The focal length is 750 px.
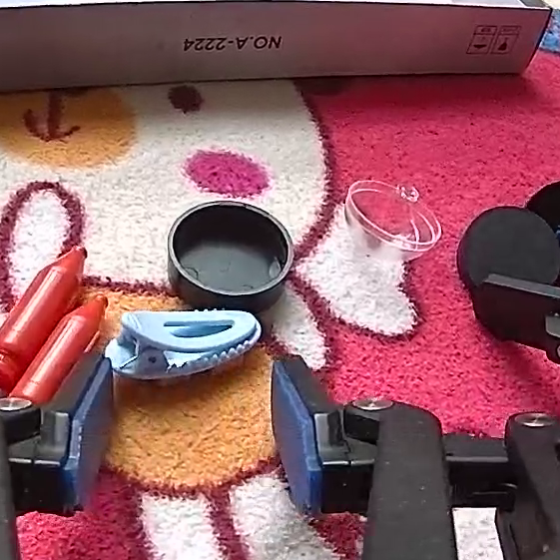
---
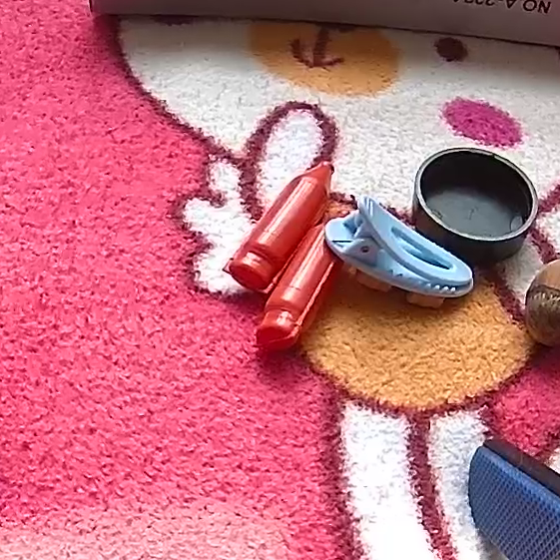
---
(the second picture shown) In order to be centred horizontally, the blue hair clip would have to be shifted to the left.
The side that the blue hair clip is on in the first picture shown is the left.
